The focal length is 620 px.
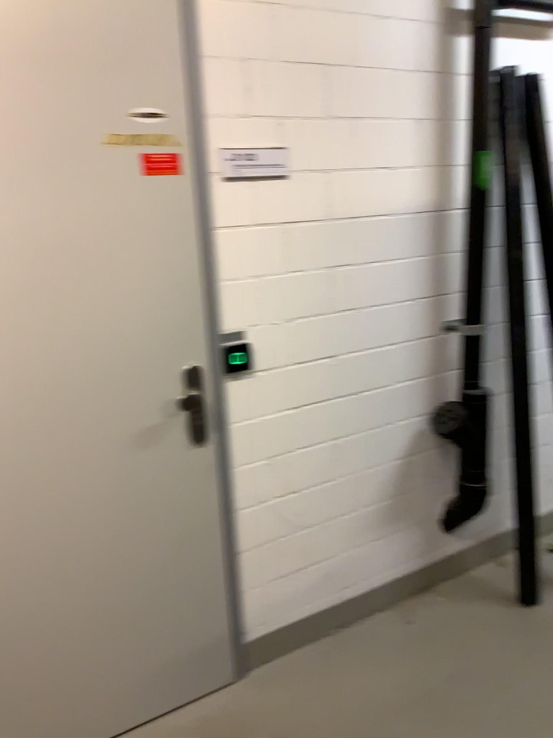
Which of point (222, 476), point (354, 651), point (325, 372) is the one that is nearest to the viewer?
point (222, 476)

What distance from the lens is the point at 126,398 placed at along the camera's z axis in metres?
1.69

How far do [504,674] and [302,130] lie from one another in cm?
186

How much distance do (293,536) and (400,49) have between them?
5.29 ft

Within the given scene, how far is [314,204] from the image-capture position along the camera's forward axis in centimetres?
188

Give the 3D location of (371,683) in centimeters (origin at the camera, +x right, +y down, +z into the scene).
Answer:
(32, 106, 203)

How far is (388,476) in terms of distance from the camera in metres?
2.26

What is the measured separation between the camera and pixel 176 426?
70.3 inches

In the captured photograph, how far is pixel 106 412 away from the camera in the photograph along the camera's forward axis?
65.9 inches

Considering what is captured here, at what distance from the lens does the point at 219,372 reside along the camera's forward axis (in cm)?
183

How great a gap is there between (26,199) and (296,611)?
1.59 metres

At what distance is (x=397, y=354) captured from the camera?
2.16m

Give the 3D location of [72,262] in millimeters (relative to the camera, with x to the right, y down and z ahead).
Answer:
(-512, -248, 1553)

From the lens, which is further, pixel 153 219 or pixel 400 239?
pixel 400 239

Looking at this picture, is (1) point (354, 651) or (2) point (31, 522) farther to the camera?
(1) point (354, 651)

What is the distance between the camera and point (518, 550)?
90.9 inches

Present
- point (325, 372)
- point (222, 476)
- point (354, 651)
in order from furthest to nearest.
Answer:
point (354, 651), point (325, 372), point (222, 476)

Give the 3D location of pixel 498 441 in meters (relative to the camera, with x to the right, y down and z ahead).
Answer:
(0.84, 0.30, 2.33)

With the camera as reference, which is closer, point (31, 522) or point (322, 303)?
point (31, 522)

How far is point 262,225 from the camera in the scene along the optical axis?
1.81m

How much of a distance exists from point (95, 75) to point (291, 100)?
56 centimetres

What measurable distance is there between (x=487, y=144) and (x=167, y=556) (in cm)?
171

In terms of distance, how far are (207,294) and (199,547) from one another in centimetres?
78
